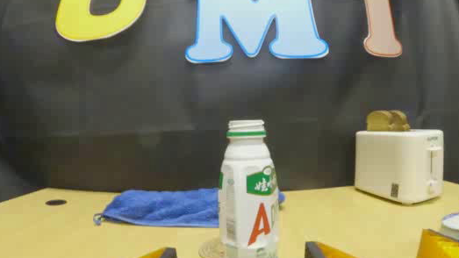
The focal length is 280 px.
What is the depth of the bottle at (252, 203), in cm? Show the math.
True size ≈ 6.0 cm
Edge pixels: (218, 203), (279, 203)
Size in pixels = 279 - 218 = 61 px
Depth = focal length * true size / size in pixels = 280 * 6.0 / 61 = 27.5 cm
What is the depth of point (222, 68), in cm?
68.9
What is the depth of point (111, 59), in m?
0.670
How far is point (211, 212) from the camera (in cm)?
50.2
